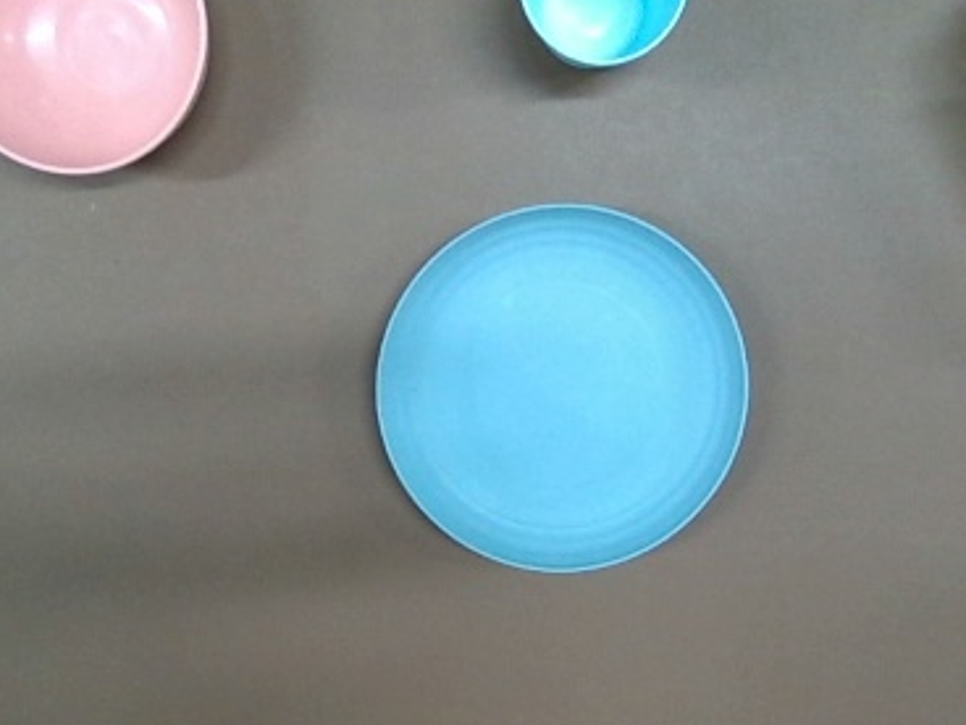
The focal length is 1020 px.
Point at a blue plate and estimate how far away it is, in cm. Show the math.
Position in the image: (565, 387)
Opposite edges: (376, 388), (749, 388)
Span in pixels = 749 - 376 = 373 px
Actual span ≈ 20.3 cm
Depth = focal length × actual span / span in pixels = 1020 × 20.3 / 373 = 55.5 cm
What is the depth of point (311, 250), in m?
0.549
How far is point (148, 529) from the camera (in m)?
0.584
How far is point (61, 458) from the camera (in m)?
0.576
